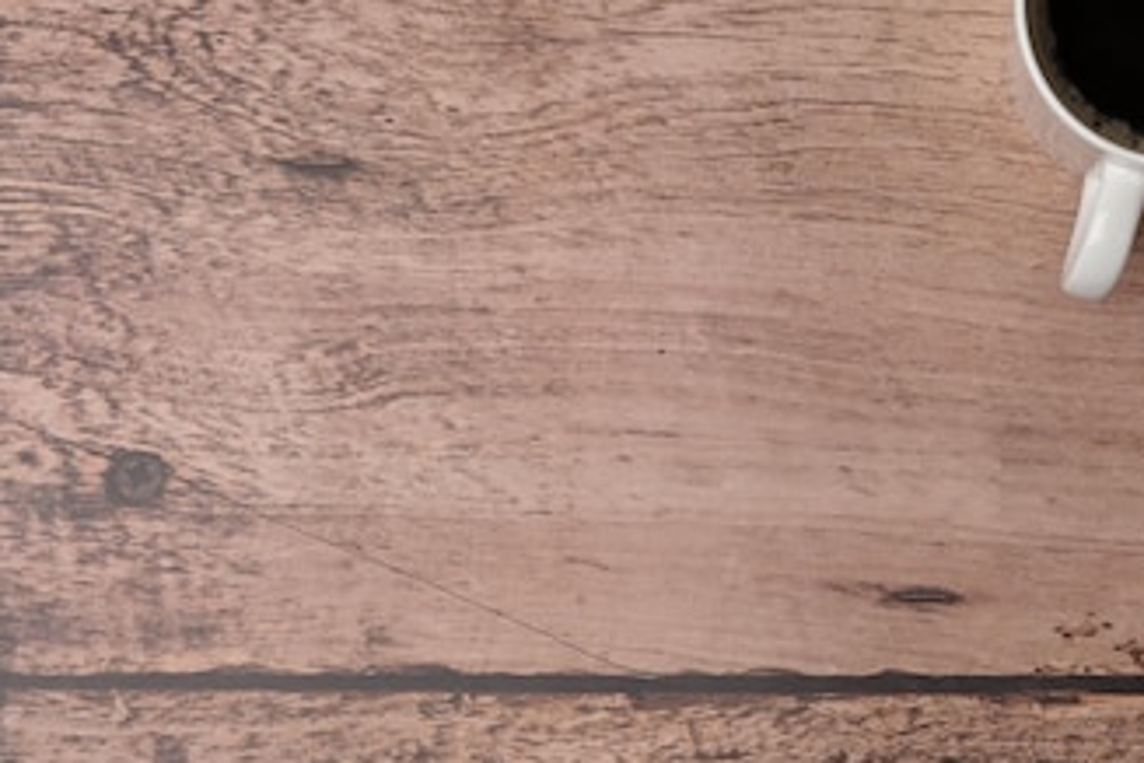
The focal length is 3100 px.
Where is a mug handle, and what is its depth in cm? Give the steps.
Location: (1103, 229)
Edge pixels: (1082, 299), (1121, 162)
Size in pixels = √((1121 − 1082)² + (299 − 162)²) = 142 px
True size ≈ 3.6 cm
Depth = focal length × true size ÷ size in pixels = 3100 × 3.6 ÷ 142 = 78.6 cm
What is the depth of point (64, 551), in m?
0.83
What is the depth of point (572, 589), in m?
0.84
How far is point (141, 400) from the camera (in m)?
0.83
